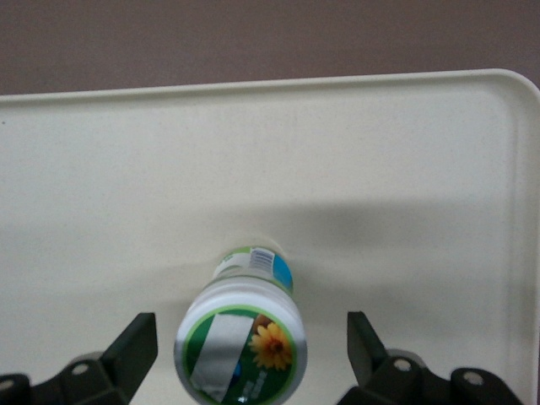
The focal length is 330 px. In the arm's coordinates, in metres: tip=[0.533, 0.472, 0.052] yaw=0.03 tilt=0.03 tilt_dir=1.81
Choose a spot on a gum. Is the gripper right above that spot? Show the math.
Gum: at (241, 348)
Where the gripper would land: (253, 314)
Error right in the image ~ -0.003 m
Error up in the image ~ -0.002 m
Image right, in the arm's axes = (cos(yaw), sin(yaw)) = (cos(0.03), sin(0.03)) = (1.000, 0.030)
Image up, in the arm's axes = (-sin(yaw), cos(yaw)) = (-0.030, 1.000)
Move = error right * image right + error up * image up = -0.003 * (1.000, 0.030) + (-0.002) * (-0.030, 1.000) = (-0.003, -0.002) m
New position = tip + move = (0.533, 0.472) + (-0.003, -0.002) = (0.530, 0.470) m
Distance to move = sqrt((-0.003)**2 + (-0.002)**2) = 0.004 m
Lined up (within 0.02 m)? 0.004 < 0.02, so yes
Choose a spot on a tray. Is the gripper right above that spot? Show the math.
Tray: at (253, 169)
Where the gripper would land: (253, 314)
Error right in the image ~ -0.003 m
Error up in the image ~ 0.069 m
Image right, in the arm's axes = (cos(yaw), sin(yaw)) = (cos(0.03), sin(0.03)) = (1.000, 0.030)
Image up, in the arm's axes = (-sin(yaw), cos(yaw)) = (-0.030, 1.000)
Move = error right * image right + error up * image up = -0.003 * (1.000, 0.030) + 0.069 * (-0.030, 1.000) = (-0.005, 0.069) m
New position = tip + move = (0.533, 0.472) + (-0.005, 0.069) = (0.528, 0.541) m
Distance to move = sqrt((-0.005)**2 + 0.069**2) = 0.069 m
Lined up (within 0.02 m)? 0.069 >= 0.02, so no
